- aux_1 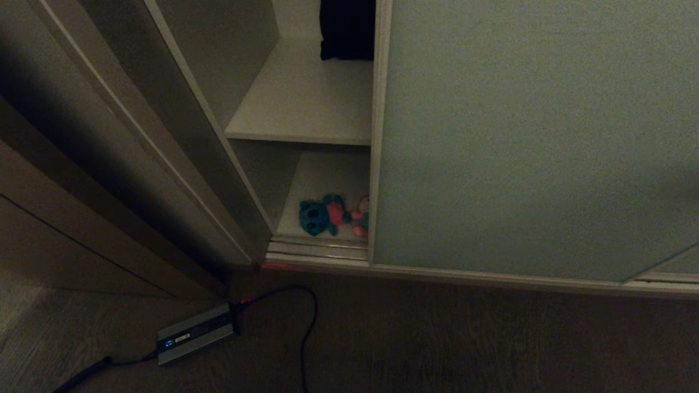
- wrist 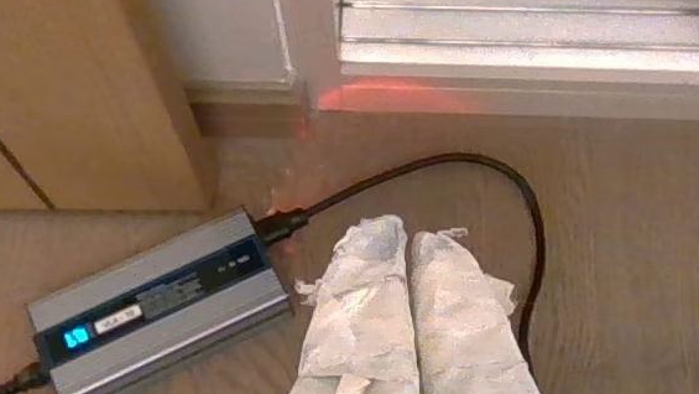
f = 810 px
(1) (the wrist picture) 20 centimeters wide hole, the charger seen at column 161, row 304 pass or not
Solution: Yes.
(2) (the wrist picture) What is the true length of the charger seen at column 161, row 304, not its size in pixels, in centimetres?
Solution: 23.0 centimeters.
